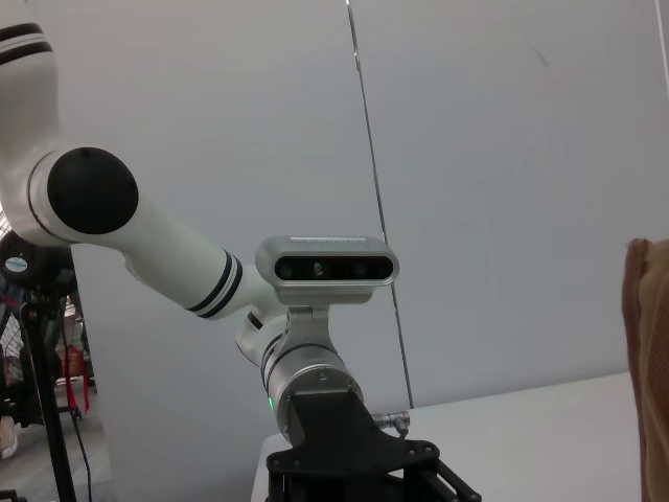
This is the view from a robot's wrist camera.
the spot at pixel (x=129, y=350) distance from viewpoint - 80 centimeters
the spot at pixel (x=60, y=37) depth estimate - 79 centimeters
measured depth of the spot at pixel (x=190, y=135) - 81 centimeters
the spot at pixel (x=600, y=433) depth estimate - 65 centimeters
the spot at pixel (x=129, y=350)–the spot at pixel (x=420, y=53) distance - 53 centimeters
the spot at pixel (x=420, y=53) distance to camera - 82 centimeters
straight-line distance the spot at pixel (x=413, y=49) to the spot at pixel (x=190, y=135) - 30 centimeters
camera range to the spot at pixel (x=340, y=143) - 82 centimeters
